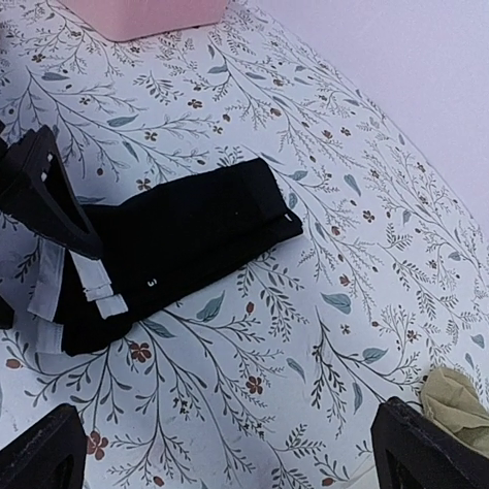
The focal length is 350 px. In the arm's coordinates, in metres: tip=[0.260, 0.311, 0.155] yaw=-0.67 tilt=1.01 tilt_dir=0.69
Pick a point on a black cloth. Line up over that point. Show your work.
Black cloth: pixel (183, 234)
Going straight down, the gripper lands at: (163, 428)
Gap right in the picture ≈ 0.005 m
Gap up in the picture ≈ 0.139 m
Picture right, in the arm's axes = (cos(yaw), sin(yaw)) = (cos(-0.67), sin(-0.67)) = (0.784, -0.621)
Picture up, in the arm's axes = (-sin(yaw), cos(yaw)) = (0.621, 0.784)
Move = gap right * picture right + gap up * picture up = 0.005 * (0.784, -0.621) + 0.139 * (0.621, 0.784) = (0.090, 0.106) m
Target = tip + move = (0.260, 0.311) + (0.090, 0.106) = (0.350, 0.417) m
Length of the move = sqrt(0.090^2 + 0.106^2) = 0.139 m
Lined up already (within 0.02 m)? 0.139 >= 0.02, so no
